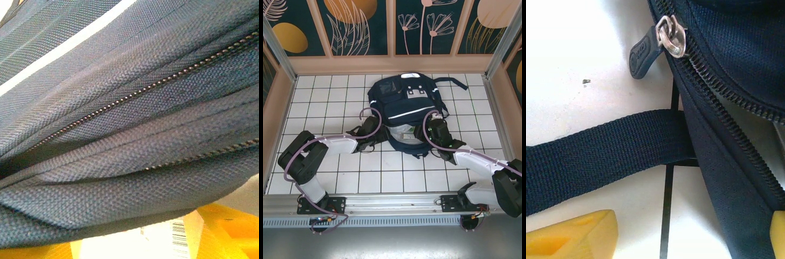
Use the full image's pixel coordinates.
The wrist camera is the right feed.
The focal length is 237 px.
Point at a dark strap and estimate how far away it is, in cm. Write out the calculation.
Position in the image: (591, 164)
Opposite edges: (578, 132), (598, 188)
Apparent span = sqrt((598 - 578)^2 + (188 - 132)^2) = 59 px
Real span: about 2.4 cm
Depth = focal length * real span / apparent span = 237 * 2.4 / 59 = 9.6 cm
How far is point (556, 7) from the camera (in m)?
0.098
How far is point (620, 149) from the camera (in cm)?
10.2
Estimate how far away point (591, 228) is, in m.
0.075
